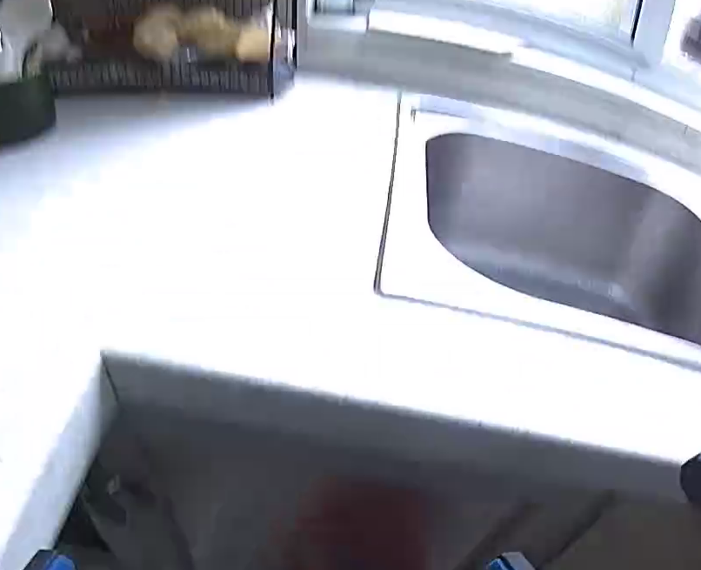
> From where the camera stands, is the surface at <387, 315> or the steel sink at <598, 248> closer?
the surface at <387, 315>
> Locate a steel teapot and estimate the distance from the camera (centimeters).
not found
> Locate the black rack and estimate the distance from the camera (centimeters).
<170, 30>, 54 centimeters
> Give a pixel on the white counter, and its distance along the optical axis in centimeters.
<127, 257>, 34 centimeters
